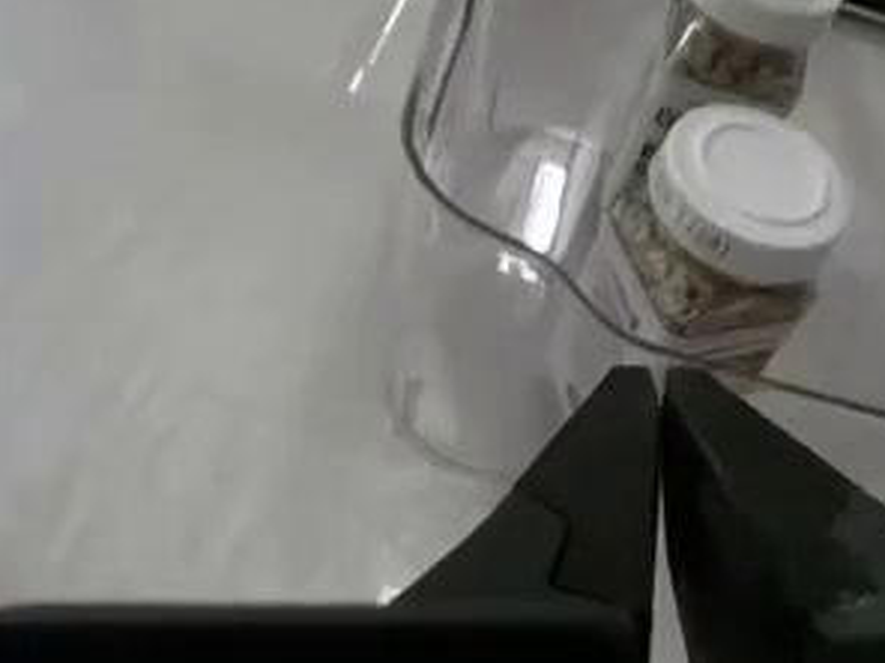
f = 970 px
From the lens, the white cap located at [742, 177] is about 8 inches away.
